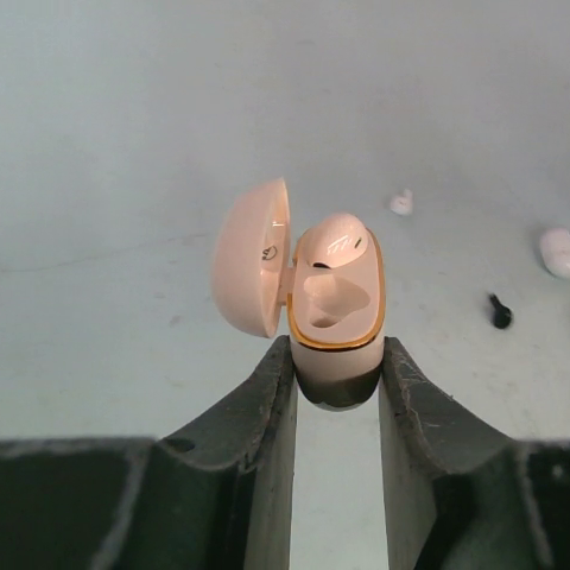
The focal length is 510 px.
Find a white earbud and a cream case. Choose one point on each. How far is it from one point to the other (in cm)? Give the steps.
White earbud: at (339, 236), depth ≈ 12.5 cm
Cream case: at (331, 299), depth ≈ 12.1 cm
Difference across the image ≈ 1.5 cm
Depth difference = 12.5 − 12.1 = 0.4 cm
Distance = √(difference across the image² + depth difference²) = √(1.5² + 0.4²) = 1.6 cm
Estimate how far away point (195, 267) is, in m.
0.35
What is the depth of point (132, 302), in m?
0.33
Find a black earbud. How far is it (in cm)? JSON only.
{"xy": [504, 314], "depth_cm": 38.2}
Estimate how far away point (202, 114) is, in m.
0.42
